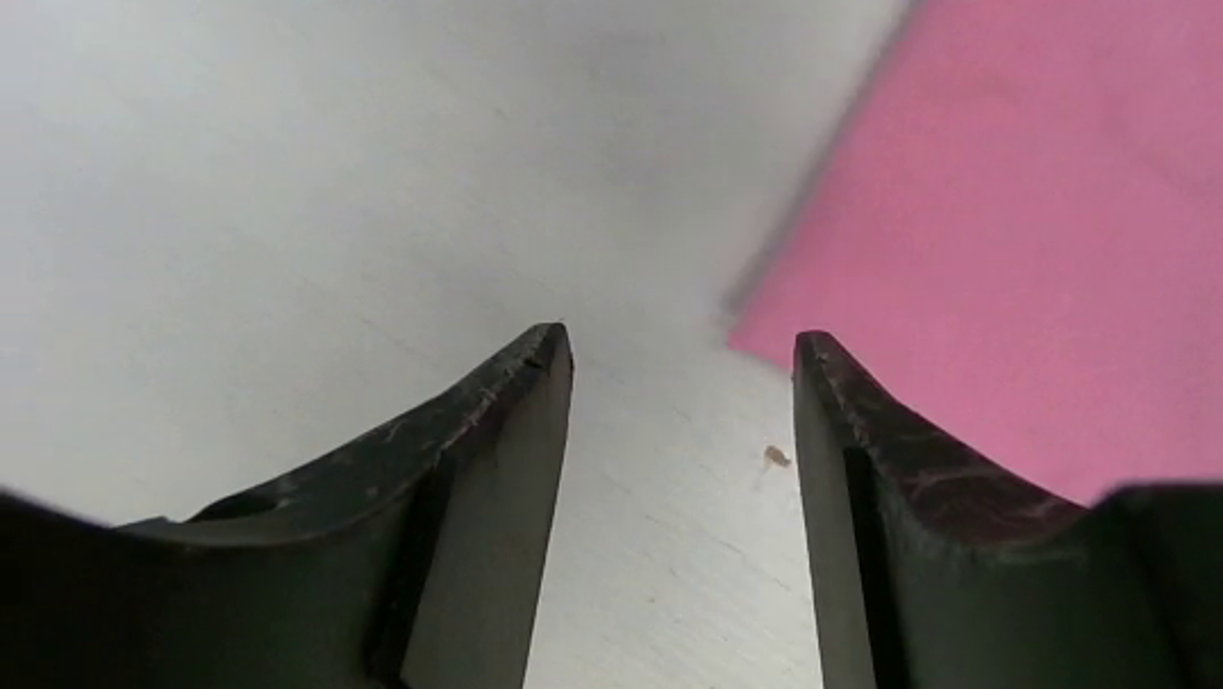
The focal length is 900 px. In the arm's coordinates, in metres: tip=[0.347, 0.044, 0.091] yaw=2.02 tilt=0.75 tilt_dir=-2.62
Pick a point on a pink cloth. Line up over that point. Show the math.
Pink cloth: at (1128, 219)
Where the gripper would land: (714, 270)
Offset right in the image ≈ 0.101 m
Offset up in the image ≈ 0.014 m
Image right, in the arm's axes = (cos(yaw), sin(yaw)) = (cos(2.02), sin(2.02)) = (-0.434, 0.901)
Image up, in the arm's axes = (-sin(yaw), cos(yaw)) = (-0.901, -0.434)
Move = offset right × image right + offset up × image up = 0.101 × (-0.434, 0.901) + 0.014 × (-0.901, -0.434) = (-0.056, 0.085) m
Goal = tip + move = (0.347, 0.044) + (-0.056, 0.085) = (0.291, 0.129) m
Distance to move = √((-0.056)² + 0.085²) = 0.102 m
Lined up to begin with (within 0.02 m)? 0.102 ≥ 0.02, so no
